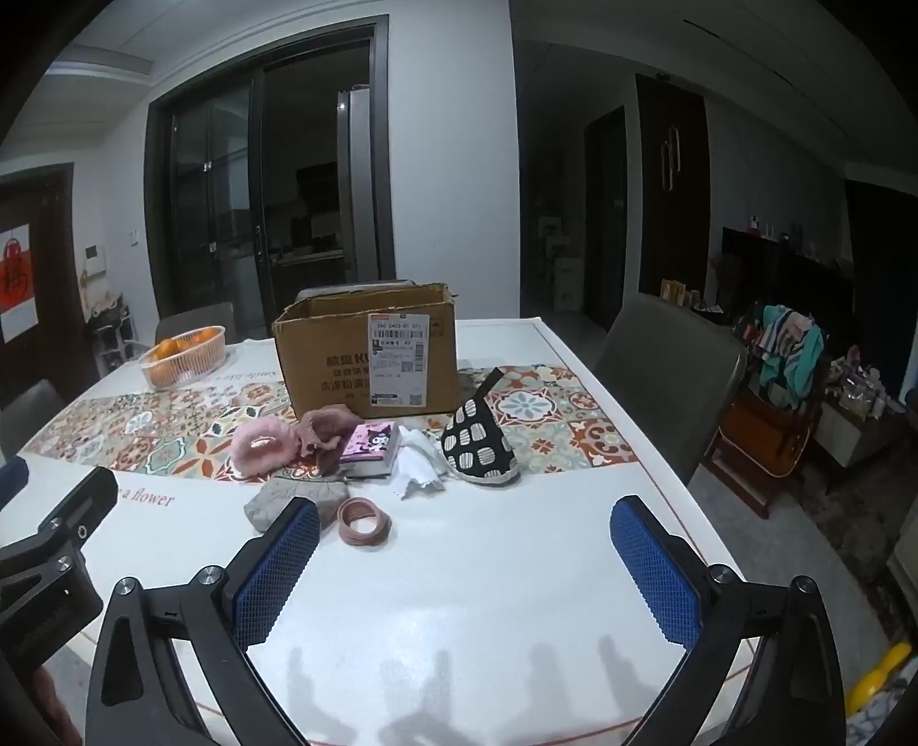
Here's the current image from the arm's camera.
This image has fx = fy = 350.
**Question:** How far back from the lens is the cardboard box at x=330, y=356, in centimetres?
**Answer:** Roughly 41.9 centimetres from the viewpoint.

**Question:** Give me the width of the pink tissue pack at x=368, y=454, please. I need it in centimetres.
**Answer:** Just about 5.9 centimetres.

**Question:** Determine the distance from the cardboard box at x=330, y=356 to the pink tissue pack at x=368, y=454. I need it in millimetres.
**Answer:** 146 millimetres or so.

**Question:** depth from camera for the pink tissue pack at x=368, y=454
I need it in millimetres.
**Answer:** Around 353 millimetres.

